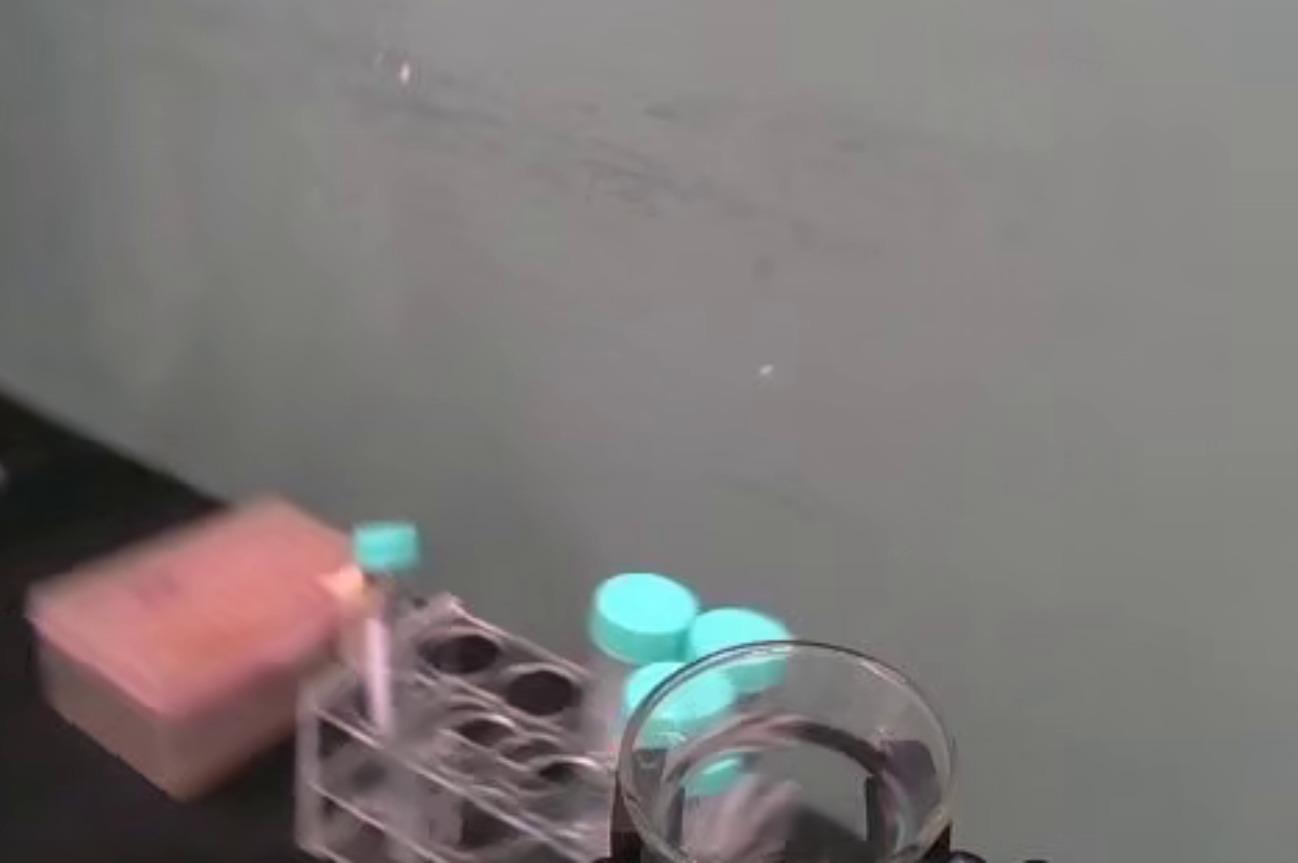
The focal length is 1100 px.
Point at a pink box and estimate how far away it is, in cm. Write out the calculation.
Pixel: (179, 644)
Opposite edges: (162, 535), (252, 754)
Size in the image = sqrt((252 - 162)^2 + (754 - 535)^2) = 237 px
Actual size ≈ 9.6 cm
Distance = focal length * actual size / size in the image = 1100 * 9.6 / 237 = 44.6 cm
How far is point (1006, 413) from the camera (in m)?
0.664
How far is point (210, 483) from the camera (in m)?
1.072
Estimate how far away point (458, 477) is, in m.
0.901
